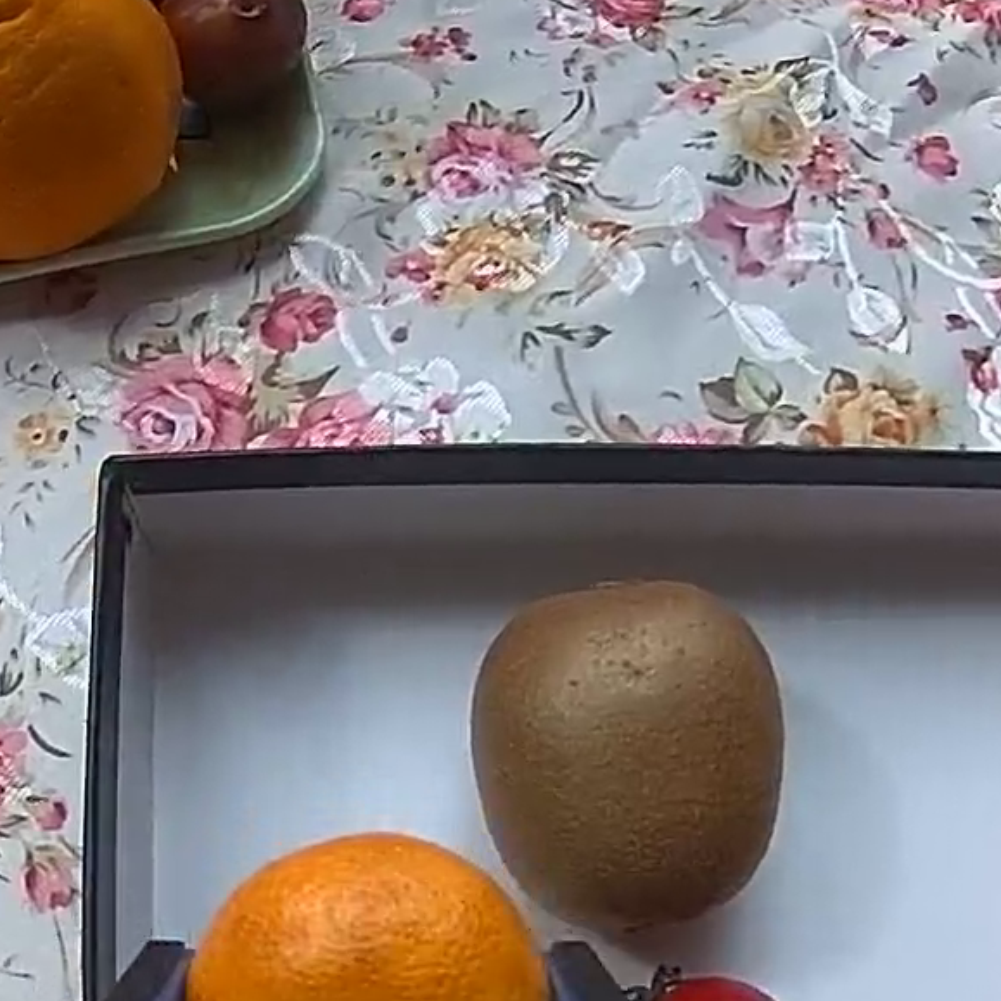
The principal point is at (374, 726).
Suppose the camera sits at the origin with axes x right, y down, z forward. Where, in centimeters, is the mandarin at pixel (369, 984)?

-0.1, 3.2, 12.8

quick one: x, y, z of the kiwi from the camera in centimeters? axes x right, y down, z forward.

3.9, 0.9, 19.7

